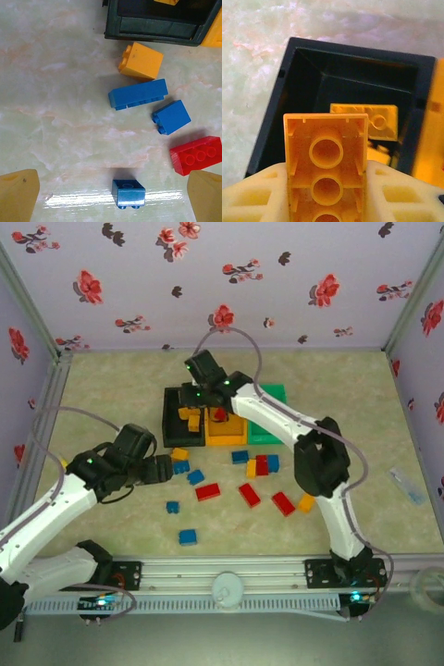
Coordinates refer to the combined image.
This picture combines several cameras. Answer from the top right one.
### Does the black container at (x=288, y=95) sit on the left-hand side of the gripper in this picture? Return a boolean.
true

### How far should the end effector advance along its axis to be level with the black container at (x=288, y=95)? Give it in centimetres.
10.5 cm

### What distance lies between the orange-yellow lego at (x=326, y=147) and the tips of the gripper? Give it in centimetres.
1.2 cm

